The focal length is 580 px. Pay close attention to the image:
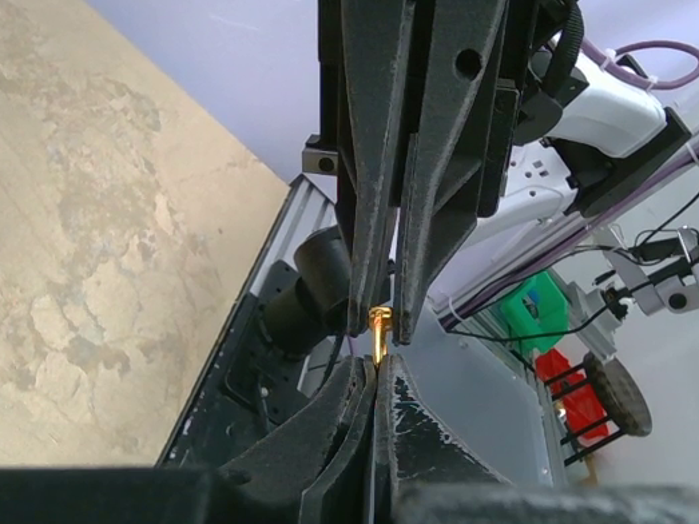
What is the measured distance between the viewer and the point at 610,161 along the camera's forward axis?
0.509 meters

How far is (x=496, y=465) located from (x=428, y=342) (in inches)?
7.35

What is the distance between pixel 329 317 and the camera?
0.502 m

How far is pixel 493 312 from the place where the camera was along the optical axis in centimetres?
98.6

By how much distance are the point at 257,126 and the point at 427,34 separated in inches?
25.12

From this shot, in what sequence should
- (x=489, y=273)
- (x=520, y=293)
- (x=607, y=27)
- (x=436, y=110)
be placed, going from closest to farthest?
(x=436, y=110)
(x=607, y=27)
(x=489, y=273)
(x=520, y=293)

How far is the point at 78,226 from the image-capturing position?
0.500 m

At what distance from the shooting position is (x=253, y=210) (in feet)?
2.284

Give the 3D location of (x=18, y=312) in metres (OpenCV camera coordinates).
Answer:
(-0.228, 0.035, 0.419)

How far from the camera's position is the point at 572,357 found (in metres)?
2.177

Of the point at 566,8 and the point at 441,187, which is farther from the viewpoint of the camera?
the point at 566,8

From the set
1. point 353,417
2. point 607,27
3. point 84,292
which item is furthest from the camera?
point 607,27

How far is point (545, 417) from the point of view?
946mm

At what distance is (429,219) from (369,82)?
0.144 ft

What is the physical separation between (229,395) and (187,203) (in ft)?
0.726

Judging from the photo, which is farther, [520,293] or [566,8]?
[520,293]

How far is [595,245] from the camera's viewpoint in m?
0.774

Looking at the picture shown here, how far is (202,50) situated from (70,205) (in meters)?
0.319

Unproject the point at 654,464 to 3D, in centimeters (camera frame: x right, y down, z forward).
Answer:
(141.4, 94.1, 251.1)

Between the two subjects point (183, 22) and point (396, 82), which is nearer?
point (396, 82)

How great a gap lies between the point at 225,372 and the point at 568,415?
6.395 ft

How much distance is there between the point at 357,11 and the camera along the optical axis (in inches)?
6.59

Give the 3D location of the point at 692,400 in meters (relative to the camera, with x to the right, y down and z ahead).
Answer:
(1.622, 0.654, 2.541)
